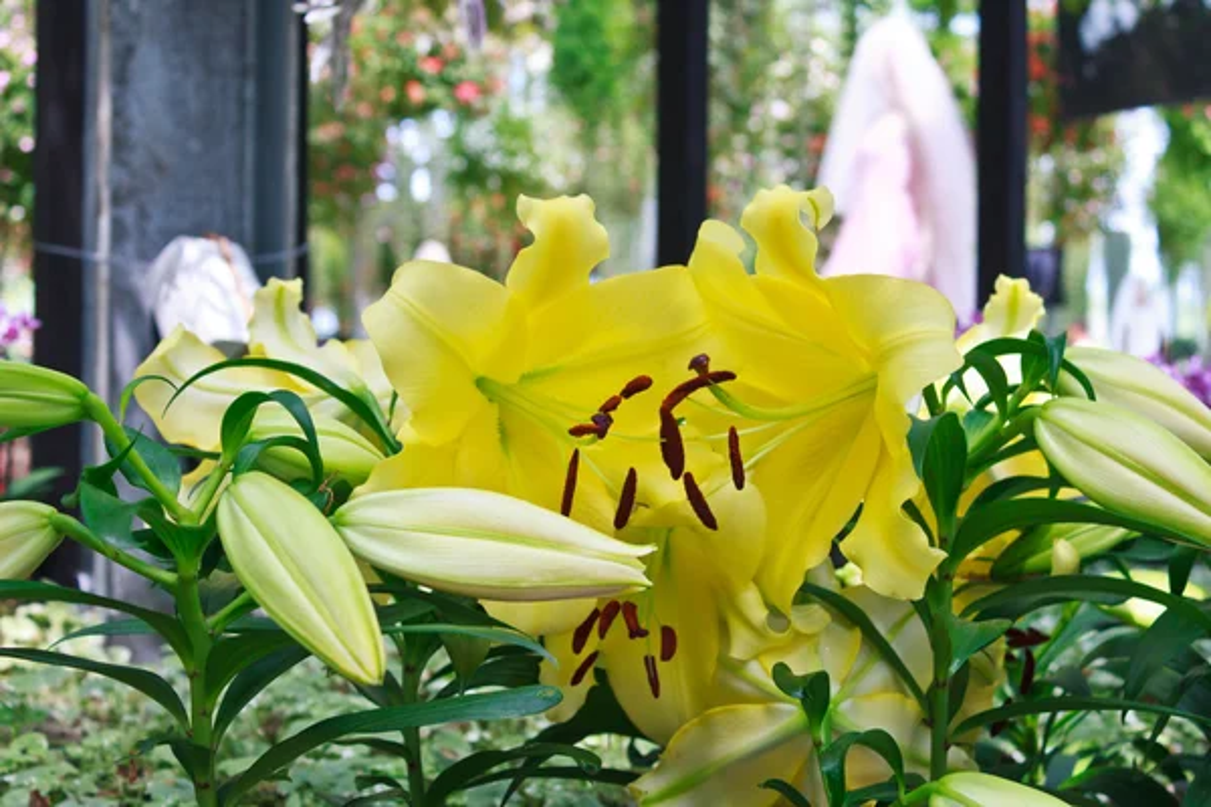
true distance the green leaf near (1038, 517) to the green stem near (939, 672): 86 millimetres
true distance the yellow petal near (445, 343) to the yellow lily flower near (824, 392): 164 millimetres
more distant: the unopened lily bud near (487, 545) or the yellow lily flower near (824, 392): the yellow lily flower
width (the yellow petal near (445, 343)): 61 millimetres
the unopened lily bud near (487, 545) real width: 37 millimetres
real length of the unopened lily bud near (487, 545): 115 millimetres
the green leaf near (1038, 517) depth estimate: 946 millimetres
